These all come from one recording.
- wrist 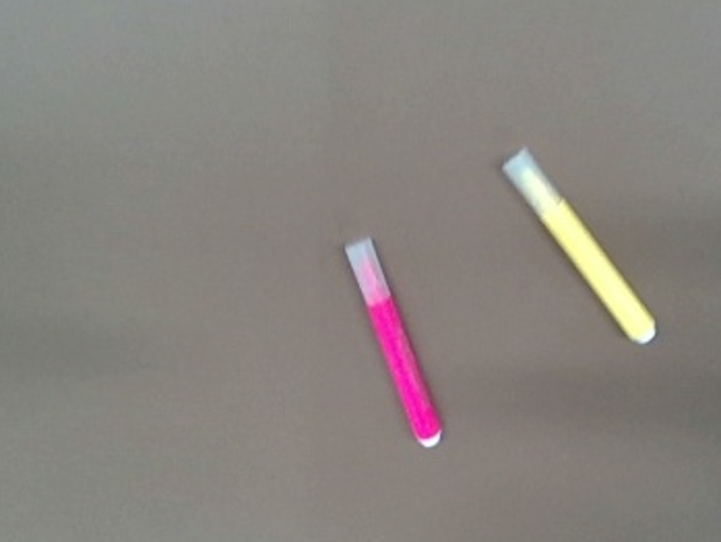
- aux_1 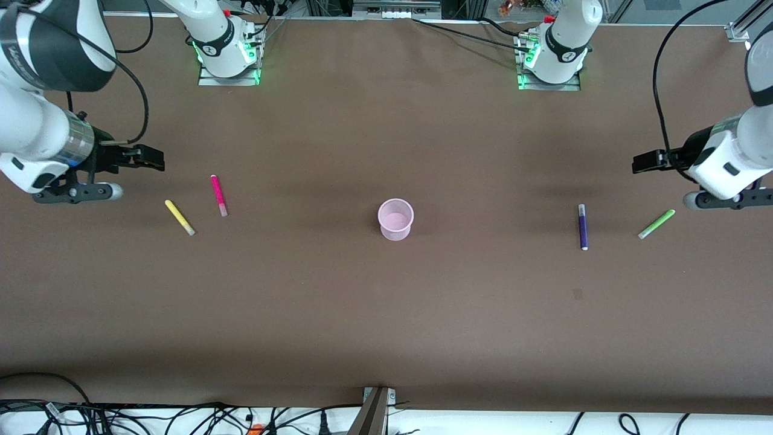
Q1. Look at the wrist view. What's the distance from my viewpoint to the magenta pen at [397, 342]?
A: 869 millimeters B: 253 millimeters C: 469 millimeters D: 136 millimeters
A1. C

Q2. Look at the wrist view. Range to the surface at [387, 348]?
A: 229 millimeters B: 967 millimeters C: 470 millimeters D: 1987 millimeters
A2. C

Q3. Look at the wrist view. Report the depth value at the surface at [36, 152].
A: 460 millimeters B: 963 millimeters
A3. A

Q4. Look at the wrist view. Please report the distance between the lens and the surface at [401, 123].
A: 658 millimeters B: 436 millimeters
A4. B

